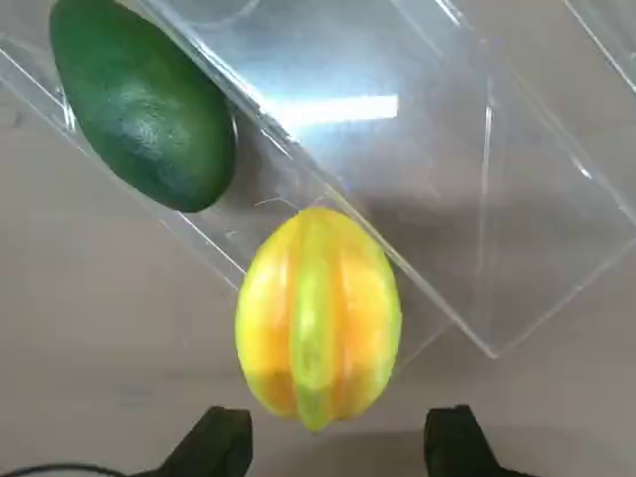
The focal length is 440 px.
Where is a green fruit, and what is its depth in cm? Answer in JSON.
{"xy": [142, 103], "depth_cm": 16.8}
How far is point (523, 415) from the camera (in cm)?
29.8
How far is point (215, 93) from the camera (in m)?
0.185
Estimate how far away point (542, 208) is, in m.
0.261
